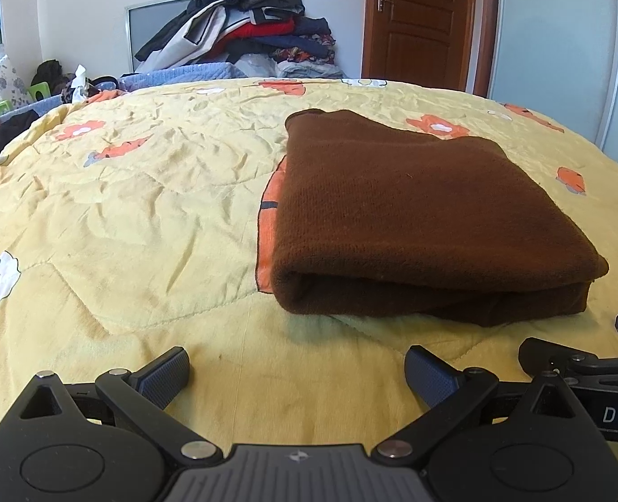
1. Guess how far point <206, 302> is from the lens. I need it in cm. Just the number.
17.2
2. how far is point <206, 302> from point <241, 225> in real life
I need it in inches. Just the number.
2.8
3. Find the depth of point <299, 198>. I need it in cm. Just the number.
18.7
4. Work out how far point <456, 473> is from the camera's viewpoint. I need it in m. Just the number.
0.048
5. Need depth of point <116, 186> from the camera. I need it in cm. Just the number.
26.9
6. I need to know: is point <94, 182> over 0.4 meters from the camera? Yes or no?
No
